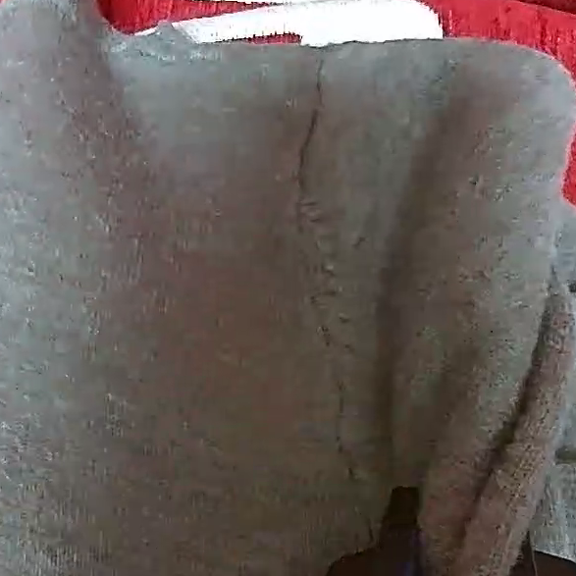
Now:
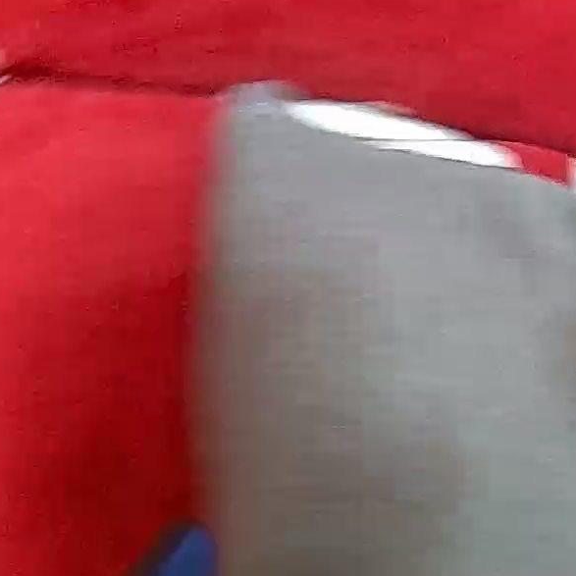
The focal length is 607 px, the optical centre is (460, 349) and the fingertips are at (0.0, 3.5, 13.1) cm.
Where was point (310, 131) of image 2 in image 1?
[60, 23]
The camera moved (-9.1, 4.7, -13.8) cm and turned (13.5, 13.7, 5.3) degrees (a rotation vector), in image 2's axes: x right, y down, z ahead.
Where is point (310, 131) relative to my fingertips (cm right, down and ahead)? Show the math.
Same point in image 1: (60, 23)
Lens distortion: too large to triangulate
Estimated depth ≈ 27.2 cm
Right of the camera ≈ -7.2 cm
Down from the camera ≈ -10.4 cm
Offset = (right, down, depth) − fingertips = (-7.2, -10.4, 27.2) − (0.0, 3.5, 13.1) = (-7.2, -13.9, 14.1) cm
Between the fingers? no
